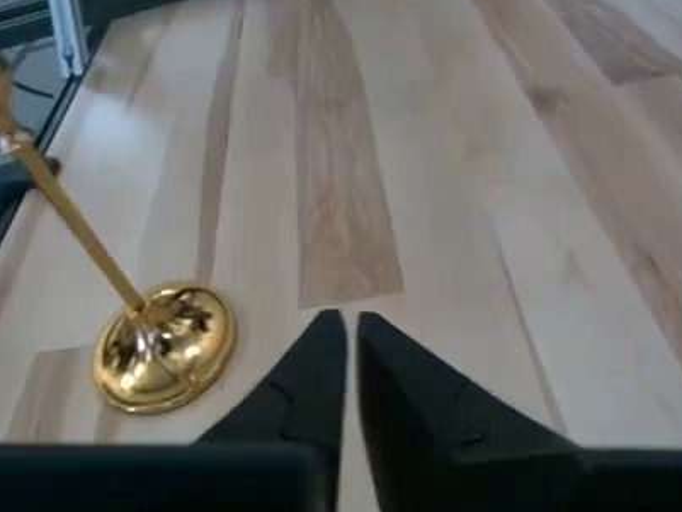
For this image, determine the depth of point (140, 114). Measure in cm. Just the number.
38.2
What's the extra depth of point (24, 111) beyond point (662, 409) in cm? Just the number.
24.0
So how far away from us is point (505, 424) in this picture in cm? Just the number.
6.6
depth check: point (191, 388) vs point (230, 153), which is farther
point (230, 153)
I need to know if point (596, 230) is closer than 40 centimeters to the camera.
yes
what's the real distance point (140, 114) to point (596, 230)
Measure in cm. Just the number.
30.1
